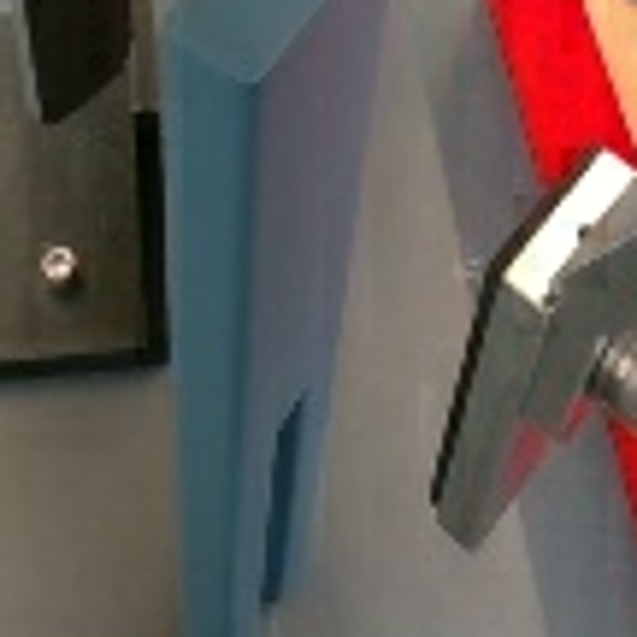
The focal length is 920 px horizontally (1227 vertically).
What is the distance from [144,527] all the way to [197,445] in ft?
0.297

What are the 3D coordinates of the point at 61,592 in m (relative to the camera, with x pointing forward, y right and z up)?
(0.239, -0.069, -0.055)

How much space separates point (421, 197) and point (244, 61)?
20.8cm

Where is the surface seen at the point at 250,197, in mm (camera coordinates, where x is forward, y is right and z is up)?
(128, -10, 12)

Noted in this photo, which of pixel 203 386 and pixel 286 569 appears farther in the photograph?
pixel 286 569

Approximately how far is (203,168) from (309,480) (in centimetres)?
10.3

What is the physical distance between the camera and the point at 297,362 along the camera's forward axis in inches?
6.86

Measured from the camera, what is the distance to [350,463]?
0.268 meters

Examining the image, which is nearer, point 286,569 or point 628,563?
point 286,569

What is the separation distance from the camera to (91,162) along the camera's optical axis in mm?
303

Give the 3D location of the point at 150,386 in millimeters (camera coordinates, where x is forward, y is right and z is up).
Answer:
(273, -51, -15)

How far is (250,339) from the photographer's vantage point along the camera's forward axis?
0.484 feet

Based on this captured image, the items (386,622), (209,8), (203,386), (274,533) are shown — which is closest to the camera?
(209,8)

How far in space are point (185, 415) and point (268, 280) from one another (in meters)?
0.032

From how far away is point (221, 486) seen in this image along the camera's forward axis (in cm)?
17.2

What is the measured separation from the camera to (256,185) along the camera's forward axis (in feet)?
0.417

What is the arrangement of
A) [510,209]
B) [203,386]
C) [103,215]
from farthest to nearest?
[510,209]
[103,215]
[203,386]

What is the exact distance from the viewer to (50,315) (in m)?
0.273

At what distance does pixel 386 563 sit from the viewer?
254 mm

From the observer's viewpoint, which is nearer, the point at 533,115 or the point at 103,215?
the point at 103,215

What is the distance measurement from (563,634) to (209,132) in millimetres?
170

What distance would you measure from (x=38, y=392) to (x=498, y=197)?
0.161 m

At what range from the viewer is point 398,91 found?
1.126 ft
